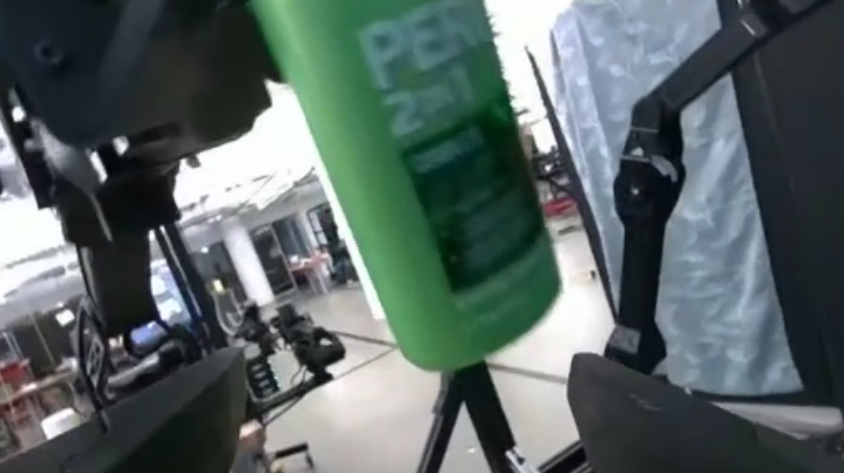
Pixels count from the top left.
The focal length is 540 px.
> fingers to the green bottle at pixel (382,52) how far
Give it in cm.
The gap is 6.3 cm.
